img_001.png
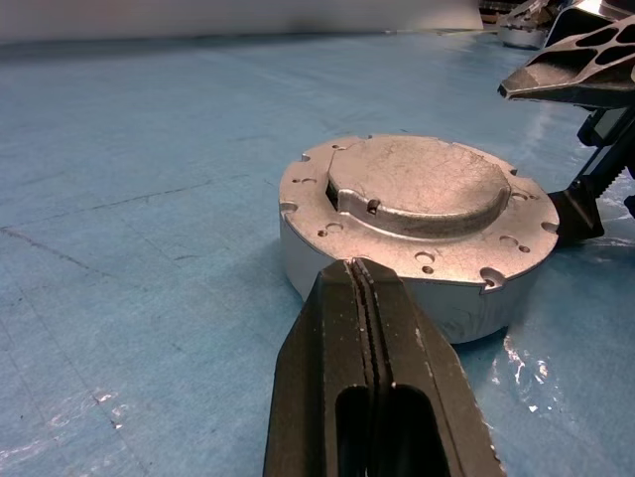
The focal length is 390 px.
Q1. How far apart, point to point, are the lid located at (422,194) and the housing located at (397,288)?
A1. They're about 58 millimeters apart.

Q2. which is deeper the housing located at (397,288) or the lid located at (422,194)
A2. Looks like the lid.

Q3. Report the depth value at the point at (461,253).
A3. It's about 119 millimeters away.

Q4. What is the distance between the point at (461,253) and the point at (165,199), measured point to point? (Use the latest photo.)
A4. Roughly 142 millimeters.

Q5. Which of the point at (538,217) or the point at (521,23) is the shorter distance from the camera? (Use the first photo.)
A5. The point at (538,217), I think.

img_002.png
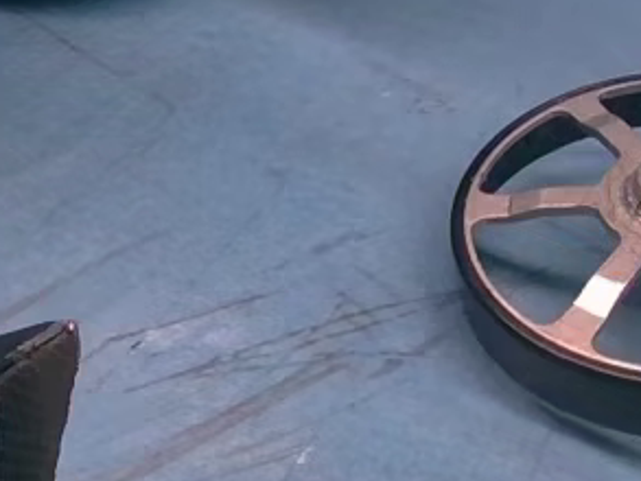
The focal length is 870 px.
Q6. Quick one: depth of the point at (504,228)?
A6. About 200 millimeters.

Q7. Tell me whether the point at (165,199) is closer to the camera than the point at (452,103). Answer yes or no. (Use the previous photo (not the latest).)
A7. Yes.

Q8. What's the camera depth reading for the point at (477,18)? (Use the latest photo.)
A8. 257 millimeters, roughly.

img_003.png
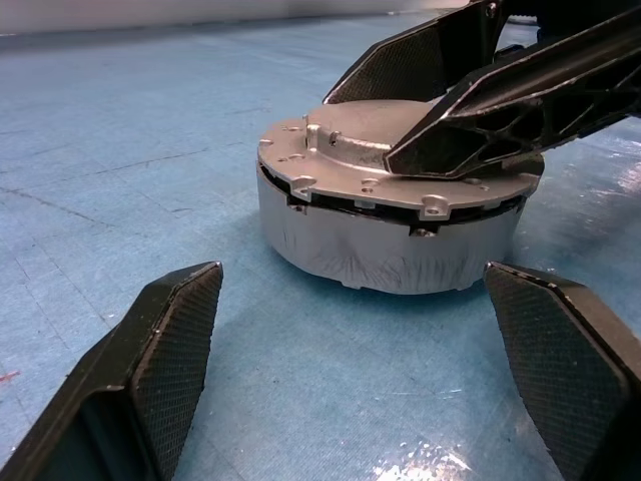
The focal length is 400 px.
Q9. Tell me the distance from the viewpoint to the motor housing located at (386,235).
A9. Estimated at 108 millimeters.

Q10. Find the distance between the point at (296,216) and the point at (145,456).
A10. Best guess: 71 millimeters.

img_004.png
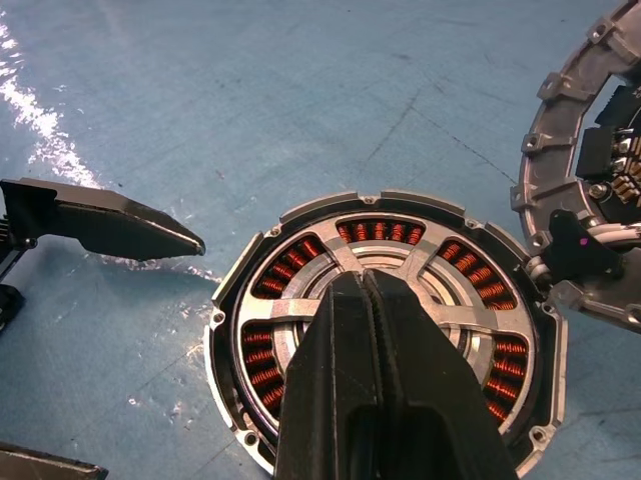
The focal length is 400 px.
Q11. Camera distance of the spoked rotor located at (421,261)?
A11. 115 millimeters or so.

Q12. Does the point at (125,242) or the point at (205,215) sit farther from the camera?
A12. The point at (205,215) is farther.

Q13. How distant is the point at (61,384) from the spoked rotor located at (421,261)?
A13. That's roughly 132 millimeters.

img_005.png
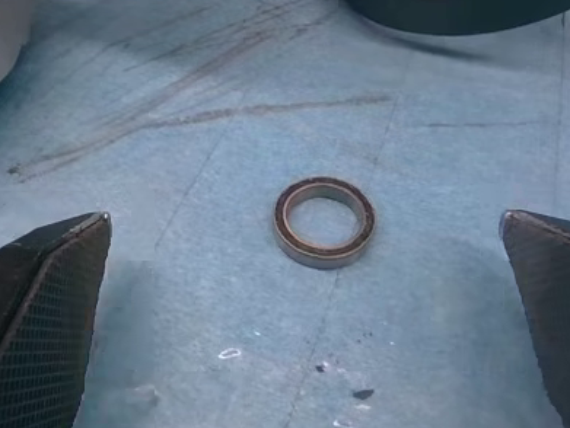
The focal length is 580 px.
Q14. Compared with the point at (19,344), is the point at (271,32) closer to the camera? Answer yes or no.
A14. No.

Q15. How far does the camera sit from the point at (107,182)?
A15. Somewhere near 129 millimeters.

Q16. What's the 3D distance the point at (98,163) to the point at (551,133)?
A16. Estimated: 108 millimeters.

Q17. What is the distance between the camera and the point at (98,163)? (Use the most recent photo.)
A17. The depth is 132 millimeters.

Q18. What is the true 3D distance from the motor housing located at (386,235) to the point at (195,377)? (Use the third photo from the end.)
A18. Somewhere around 59 millimeters.

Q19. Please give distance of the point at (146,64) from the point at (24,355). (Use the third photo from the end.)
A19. ~345 millimeters

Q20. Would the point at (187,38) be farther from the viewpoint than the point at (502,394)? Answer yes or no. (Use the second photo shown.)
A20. Yes.

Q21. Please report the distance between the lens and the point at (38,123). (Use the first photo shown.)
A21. Somewhere near 258 millimeters.

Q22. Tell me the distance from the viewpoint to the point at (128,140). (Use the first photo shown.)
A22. 247 millimeters.

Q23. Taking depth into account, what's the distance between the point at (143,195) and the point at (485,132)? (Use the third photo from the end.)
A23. About 145 millimeters.

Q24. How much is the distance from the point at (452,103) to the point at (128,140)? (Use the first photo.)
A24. Straight line: 296 millimeters.

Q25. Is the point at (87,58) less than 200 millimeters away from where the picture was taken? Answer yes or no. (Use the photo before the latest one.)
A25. No.

